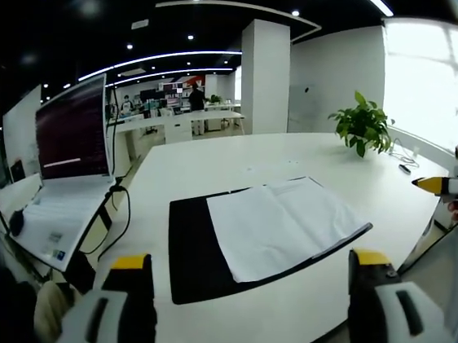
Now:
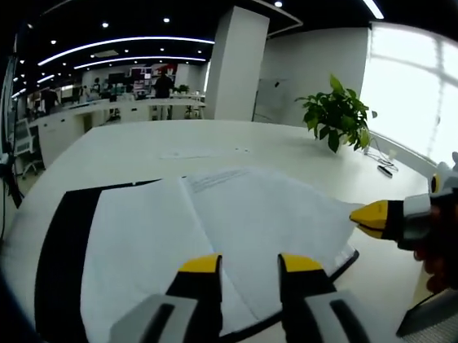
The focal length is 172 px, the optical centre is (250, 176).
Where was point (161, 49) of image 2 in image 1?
[188, 63]
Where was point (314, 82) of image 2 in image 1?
[340, 86]
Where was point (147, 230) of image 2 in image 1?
[256, 218]
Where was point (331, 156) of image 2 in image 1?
[360, 161]
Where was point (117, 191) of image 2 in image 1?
[219, 198]
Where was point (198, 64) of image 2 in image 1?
[225, 74]
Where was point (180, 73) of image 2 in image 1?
[209, 84]
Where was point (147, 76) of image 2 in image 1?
[179, 90]
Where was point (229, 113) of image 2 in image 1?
[265, 122]
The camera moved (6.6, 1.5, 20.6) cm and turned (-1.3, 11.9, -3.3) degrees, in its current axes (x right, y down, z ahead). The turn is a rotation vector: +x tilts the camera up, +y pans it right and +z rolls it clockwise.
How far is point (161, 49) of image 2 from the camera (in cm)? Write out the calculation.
Match in image 1: (188, 63)
Lens distortion: too large to triangulate
Depth by eye ≈ 426.8 cm
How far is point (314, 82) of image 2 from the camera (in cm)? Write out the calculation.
Match in image 1: (340, 86)
Lens distortion: too large to triangulate
Depth by eye ≈ 244.6 cm
